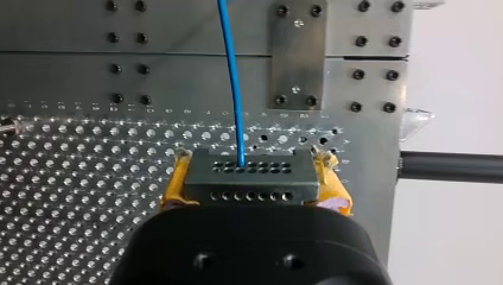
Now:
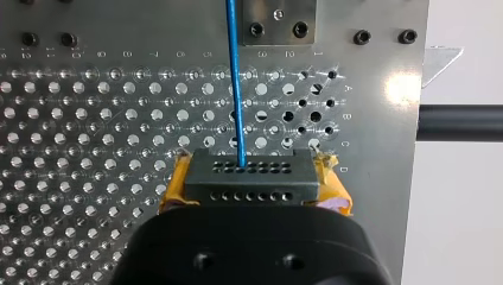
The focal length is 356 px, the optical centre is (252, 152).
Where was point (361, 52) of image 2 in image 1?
[356, 117]
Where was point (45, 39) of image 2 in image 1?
[128, 98]
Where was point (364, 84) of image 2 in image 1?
[358, 139]
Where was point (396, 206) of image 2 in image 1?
[381, 228]
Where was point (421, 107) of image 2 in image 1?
[403, 153]
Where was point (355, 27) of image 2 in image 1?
[351, 100]
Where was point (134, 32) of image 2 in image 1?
[193, 97]
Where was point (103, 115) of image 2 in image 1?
[167, 153]
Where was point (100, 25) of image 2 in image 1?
[169, 91]
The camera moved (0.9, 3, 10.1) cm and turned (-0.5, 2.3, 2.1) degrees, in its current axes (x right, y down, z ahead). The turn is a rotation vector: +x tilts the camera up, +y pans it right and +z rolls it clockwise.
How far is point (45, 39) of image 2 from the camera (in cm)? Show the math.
In image 1: (128, 98)
Lens distortion: small
Without the rotation = (128, 98) rotated by (0.5, -2.3, -2.1) degrees = (110, 99)
Parallax in x = 110 - 45 = 65 px
Pixels from centre = 110 - 252 = -142 px
Depth = (focal length * move right - pixels from centre * move ahead) / parallax = (356 * 0.9 - (-142) * 10.1) / 65 = (320.4 - (-1434.2)) / 65 = 1754.6 / 65 = 27.0 cm
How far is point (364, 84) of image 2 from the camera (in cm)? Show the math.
In image 1: (358, 139)
Lens distortion: small
Without the rotation = (358, 139) rotated by (0.5, -2.3, -2.1) degrees = (342, 132)
Parallax in y = 132 - 84 = 48 px
Pixels from centre = 132 - 152 = -20 px
Depth = (focal length * move down - pixels from centre * move ahead) / parallax = (356 * 3 - (-20) * 10.1) / 48 = (1068 - (-202)) / 48 = 1270 / 48 = 26.5 cm
